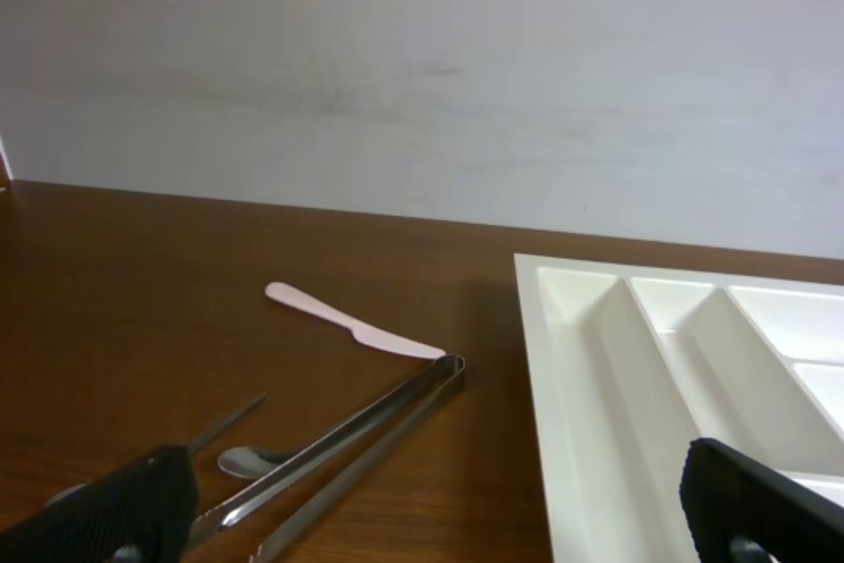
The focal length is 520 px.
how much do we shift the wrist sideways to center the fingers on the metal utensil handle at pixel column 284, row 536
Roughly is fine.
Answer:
Left by 78 mm.
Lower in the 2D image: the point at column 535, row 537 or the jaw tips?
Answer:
The point at column 535, row 537.
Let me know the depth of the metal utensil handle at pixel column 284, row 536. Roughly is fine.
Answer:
254 mm.
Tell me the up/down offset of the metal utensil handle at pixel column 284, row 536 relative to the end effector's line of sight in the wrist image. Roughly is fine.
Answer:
Down by 151 mm.
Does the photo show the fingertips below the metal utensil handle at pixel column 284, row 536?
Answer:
No.
